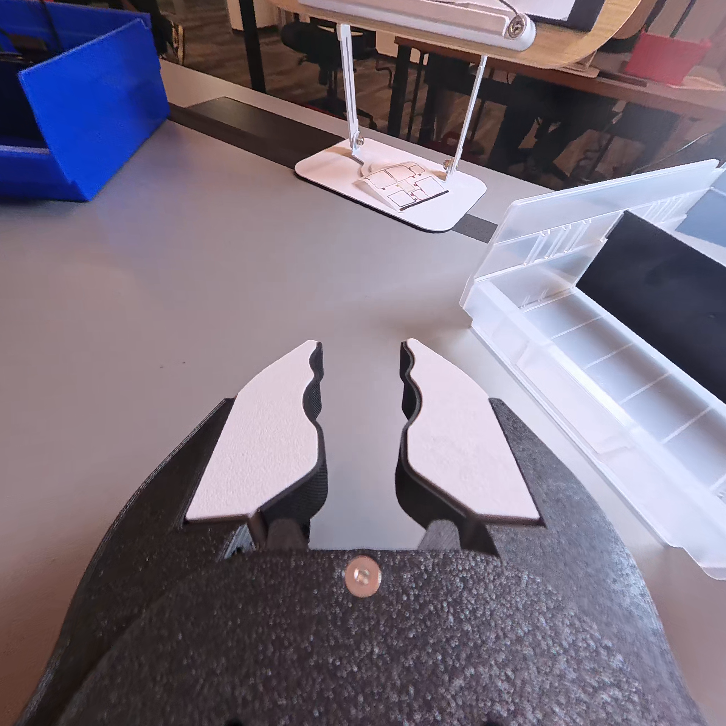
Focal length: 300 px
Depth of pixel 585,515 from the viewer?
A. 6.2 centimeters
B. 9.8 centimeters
A
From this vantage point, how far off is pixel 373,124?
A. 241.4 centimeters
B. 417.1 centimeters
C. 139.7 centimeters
A
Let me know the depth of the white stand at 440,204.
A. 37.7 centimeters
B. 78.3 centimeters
A
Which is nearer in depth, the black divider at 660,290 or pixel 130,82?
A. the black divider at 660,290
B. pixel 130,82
A
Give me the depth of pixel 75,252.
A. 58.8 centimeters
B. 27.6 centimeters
B
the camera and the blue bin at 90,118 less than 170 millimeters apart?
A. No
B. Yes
A
